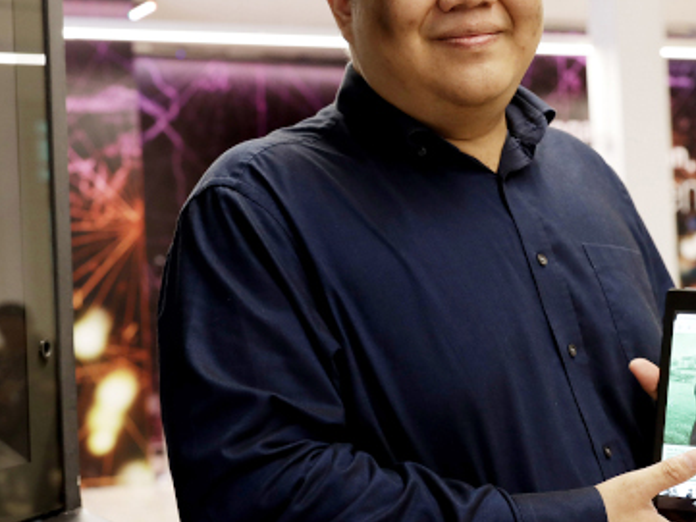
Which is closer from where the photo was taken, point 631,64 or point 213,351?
point 213,351

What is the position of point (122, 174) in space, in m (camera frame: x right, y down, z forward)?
(-1.41, -0.54, 7.16)

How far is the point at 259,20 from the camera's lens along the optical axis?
7.82 metres

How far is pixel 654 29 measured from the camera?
6.70 m

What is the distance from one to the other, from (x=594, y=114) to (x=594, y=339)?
5.72 m

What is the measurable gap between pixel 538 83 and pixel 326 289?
7918 millimetres

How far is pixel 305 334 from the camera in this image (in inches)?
40.3

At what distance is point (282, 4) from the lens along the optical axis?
7.40 meters

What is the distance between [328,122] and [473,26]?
19 centimetres

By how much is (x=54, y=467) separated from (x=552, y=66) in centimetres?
823

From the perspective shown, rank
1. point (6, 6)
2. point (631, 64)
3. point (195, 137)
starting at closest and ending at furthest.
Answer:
point (6, 6) < point (631, 64) < point (195, 137)

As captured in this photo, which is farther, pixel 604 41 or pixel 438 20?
pixel 604 41

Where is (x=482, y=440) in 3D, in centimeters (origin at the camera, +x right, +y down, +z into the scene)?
(13, 17, 109)

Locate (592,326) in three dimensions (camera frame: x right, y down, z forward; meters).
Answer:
(0.26, 0.07, 1.23)

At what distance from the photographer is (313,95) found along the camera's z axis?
8.30 metres

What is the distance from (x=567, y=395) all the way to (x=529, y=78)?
7.71 m

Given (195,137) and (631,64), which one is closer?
(631,64)

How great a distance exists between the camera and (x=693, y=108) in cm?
926

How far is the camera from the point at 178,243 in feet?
3.51

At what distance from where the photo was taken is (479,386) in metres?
1.10

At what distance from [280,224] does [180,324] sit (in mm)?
137

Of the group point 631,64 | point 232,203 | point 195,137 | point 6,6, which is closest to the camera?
point 6,6

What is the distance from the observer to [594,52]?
6760 mm
